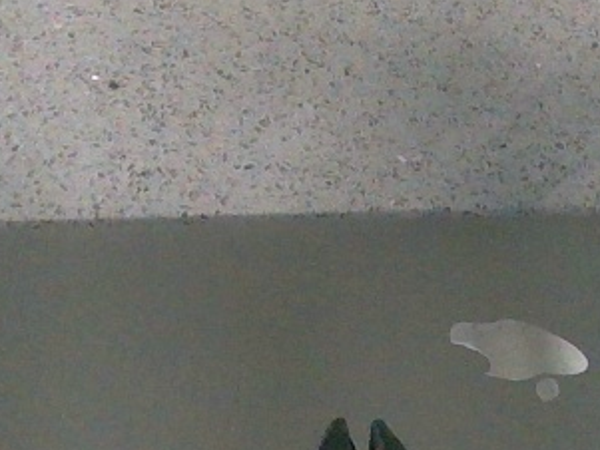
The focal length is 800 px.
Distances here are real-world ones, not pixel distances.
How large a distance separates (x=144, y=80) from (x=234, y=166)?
47 millimetres

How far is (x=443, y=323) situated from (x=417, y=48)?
0.410ft

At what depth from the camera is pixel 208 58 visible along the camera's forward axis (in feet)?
1.015

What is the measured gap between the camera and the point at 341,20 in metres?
0.337

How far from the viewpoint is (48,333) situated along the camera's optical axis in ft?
0.788

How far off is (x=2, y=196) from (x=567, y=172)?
0.735ft

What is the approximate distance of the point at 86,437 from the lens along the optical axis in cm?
22.9

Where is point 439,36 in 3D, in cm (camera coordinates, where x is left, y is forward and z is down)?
(-5.9, 34.8, -8.0)

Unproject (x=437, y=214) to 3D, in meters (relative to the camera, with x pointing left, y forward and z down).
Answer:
(-0.052, 0.306, -0.004)

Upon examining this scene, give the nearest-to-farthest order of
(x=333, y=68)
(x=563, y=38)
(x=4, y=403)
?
(x=4, y=403) → (x=333, y=68) → (x=563, y=38)

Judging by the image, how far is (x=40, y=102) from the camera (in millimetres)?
282

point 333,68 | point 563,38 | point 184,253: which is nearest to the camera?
point 184,253

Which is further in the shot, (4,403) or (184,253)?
(184,253)

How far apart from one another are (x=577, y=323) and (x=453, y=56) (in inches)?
4.89

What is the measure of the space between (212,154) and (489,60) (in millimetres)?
135

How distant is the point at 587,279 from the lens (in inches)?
12.08

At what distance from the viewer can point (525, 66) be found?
1.168 ft

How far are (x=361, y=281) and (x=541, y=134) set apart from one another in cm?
11.8

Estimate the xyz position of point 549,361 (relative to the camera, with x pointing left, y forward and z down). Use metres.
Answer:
(-0.090, 0.287, 0.050)

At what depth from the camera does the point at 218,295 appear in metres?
0.262

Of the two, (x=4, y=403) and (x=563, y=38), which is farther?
(x=563, y=38)

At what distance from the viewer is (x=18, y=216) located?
262 mm

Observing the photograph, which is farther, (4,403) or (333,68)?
(333,68)
